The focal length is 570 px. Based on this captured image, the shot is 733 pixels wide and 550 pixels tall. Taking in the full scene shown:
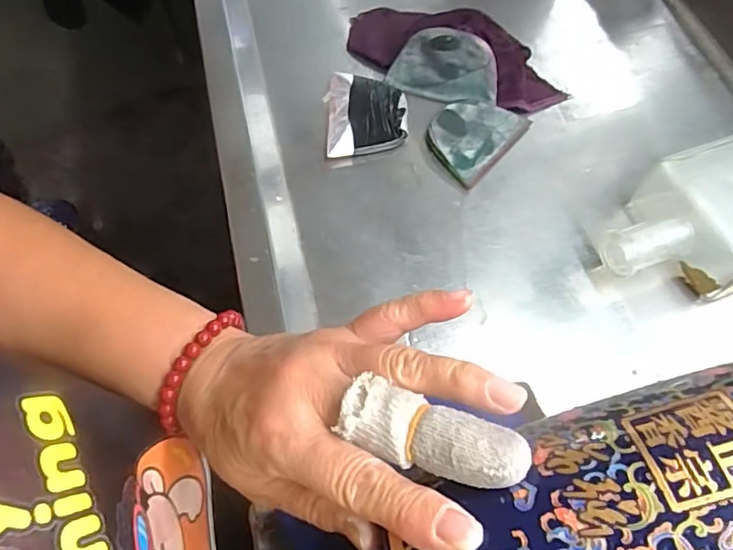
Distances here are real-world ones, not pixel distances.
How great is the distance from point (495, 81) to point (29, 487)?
0.405 metres

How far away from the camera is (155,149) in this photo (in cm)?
117.0

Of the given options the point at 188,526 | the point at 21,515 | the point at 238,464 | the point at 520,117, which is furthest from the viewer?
the point at 520,117

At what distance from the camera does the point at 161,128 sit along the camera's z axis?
1167 mm

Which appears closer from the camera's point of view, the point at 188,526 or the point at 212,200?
the point at 188,526

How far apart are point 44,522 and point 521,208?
33.4cm

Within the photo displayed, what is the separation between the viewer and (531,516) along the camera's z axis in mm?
190

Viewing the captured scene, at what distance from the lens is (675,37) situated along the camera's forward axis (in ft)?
1.744

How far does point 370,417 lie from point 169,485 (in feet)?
0.446

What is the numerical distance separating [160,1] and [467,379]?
52.90 inches

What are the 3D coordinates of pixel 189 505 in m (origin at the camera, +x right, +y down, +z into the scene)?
(-0.093, 0.121, 0.298)

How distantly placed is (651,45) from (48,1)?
3.789 feet

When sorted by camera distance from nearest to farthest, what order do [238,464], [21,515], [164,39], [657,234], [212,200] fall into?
[21,515], [238,464], [657,234], [212,200], [164,39]

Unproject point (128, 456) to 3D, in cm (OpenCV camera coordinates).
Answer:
(-10.7, 8.1, 25.5)

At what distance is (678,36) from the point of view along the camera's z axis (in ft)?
1.741

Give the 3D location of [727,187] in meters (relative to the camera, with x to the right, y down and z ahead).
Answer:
(0.232, -0.056, 0.365)

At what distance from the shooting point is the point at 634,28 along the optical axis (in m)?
0.554

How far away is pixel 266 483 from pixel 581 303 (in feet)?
0.789

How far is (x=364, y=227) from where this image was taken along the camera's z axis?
1.284 feet

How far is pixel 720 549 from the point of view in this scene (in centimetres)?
17.6

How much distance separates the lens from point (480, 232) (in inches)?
15.46

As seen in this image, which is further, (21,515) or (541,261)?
(541,261)

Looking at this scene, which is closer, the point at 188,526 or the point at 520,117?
the point at 188,526
